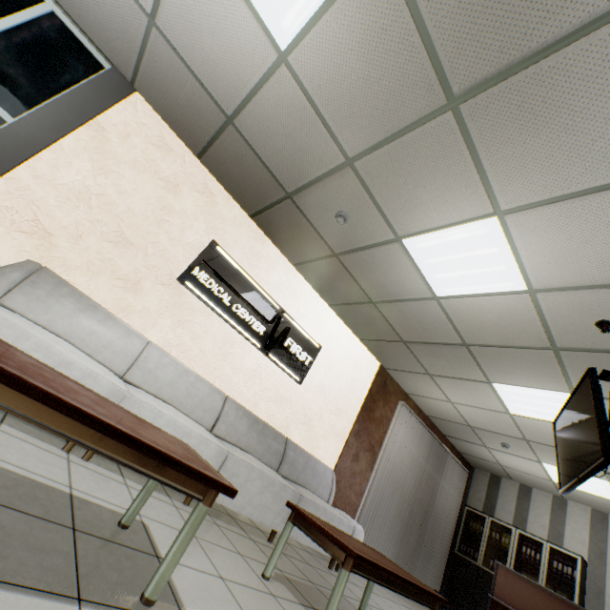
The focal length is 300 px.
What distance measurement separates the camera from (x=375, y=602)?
3.79 m

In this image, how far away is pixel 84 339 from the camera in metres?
2.96

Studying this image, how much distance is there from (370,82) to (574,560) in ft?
31.1

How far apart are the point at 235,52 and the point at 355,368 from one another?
16.0 feet

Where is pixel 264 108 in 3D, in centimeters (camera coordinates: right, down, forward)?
(-39, -191, 296)

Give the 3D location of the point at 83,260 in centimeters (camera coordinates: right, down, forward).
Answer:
(-235, -47, 323)

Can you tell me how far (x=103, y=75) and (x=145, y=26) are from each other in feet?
2.94

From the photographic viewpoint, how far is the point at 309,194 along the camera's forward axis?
3.55m

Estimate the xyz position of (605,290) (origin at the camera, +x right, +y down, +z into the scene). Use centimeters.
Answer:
(266, -13, 269)

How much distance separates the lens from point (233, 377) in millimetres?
4227

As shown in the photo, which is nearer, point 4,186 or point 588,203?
point 588,203

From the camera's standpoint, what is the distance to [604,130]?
1897 millimetres

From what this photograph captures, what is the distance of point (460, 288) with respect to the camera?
3.52 m

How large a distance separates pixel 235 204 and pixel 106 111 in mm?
1730

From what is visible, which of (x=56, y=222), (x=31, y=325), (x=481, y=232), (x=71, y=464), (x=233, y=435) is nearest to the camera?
(x=71, y=464)

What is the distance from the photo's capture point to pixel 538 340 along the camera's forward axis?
11.7ft

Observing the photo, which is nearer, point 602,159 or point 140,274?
point 602,159

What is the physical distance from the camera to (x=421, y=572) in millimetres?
6613

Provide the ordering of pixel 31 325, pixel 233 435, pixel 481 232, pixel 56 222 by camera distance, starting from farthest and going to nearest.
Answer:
pixel 233 435
pixel 56 222
pixel 481 232
pixel 31 325

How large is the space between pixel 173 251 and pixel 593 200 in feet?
13.3

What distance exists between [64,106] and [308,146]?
2.58 metres

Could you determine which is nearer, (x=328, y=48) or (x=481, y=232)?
(x=328, y=48)

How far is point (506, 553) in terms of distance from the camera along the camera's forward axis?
695 centimetres
